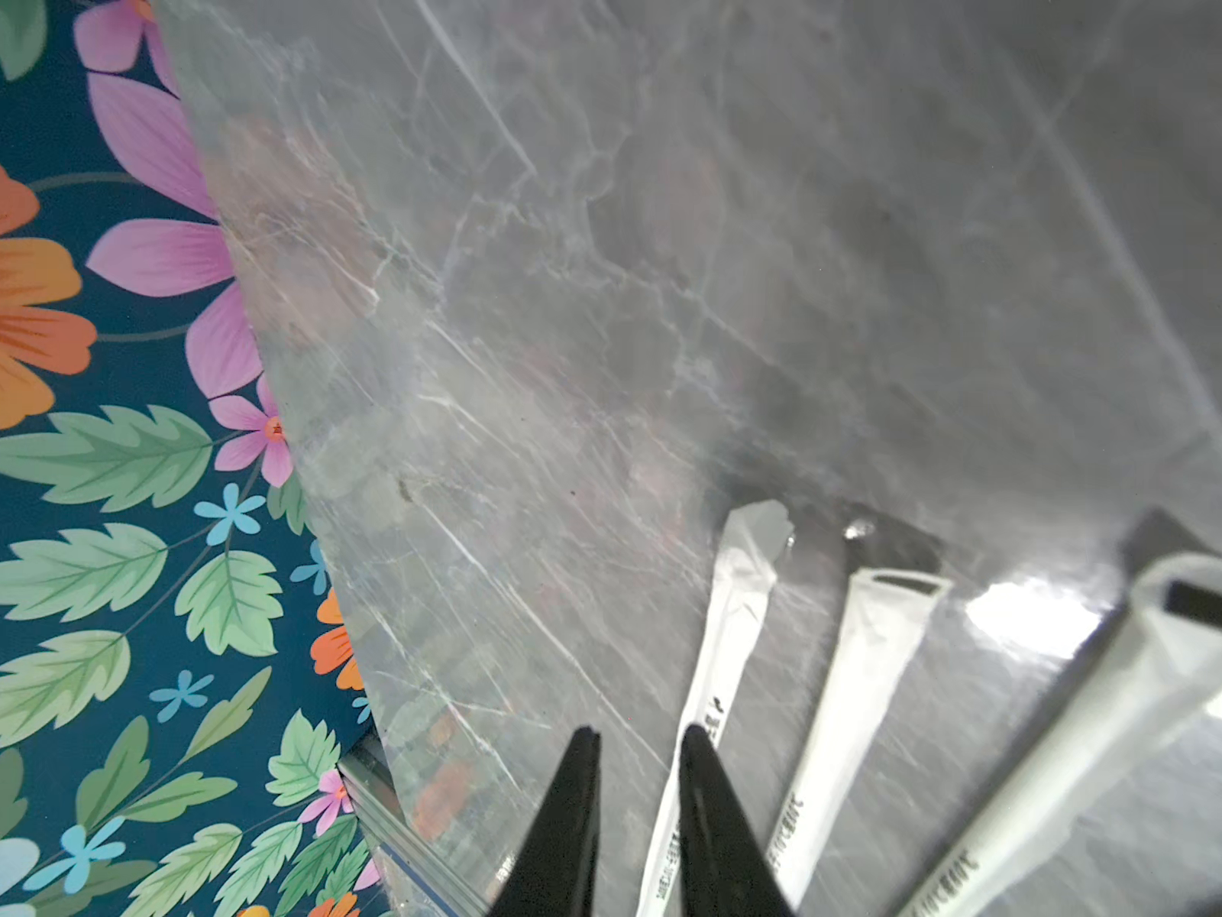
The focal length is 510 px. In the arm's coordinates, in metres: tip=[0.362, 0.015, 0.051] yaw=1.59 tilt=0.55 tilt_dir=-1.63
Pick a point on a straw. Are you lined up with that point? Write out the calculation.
Straw: at (731, 636)
Spot straight below the gripper: (721, 632)
Error right in the image: about 0.002 m
Error up in the image: about 0.000 m
Image right, in the arm's axes = (cos(yaw), sin(yaw)) = (cos(1.59), sin(1.59)) = (-0.019, 1.000)
Image up, in the arm's axes = (-sin(yaw), cos(yaw)) = (-1.000, -0.019)
Move = error right * image right + error up * image up = 0.002 * (-0.019, 1.000) + 0.000 * (-1.000, -0.019) = (0.000, 0.002) m
Goal = tip + move = (0.362, 0.015) + (0.000, 0.002) = (0.362, 0.017) m
Distance to move = sqrt(0.000^2 + 0.002^2) = 0.002 m
Lined up (within 0.02 m)? 0.002 < 0.02, so yes
